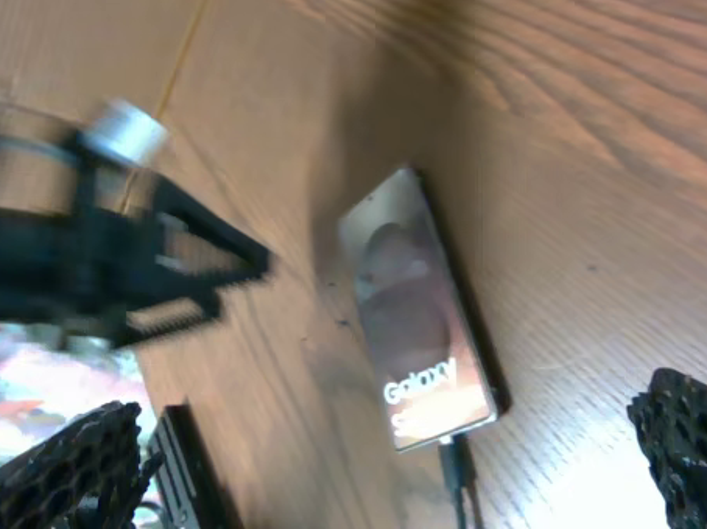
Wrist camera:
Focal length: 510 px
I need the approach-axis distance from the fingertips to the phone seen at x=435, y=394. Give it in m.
0.148 metres.
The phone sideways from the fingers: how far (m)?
0.035 metres to the right.
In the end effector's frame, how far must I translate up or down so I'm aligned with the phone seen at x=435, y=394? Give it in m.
0.119 metres down.
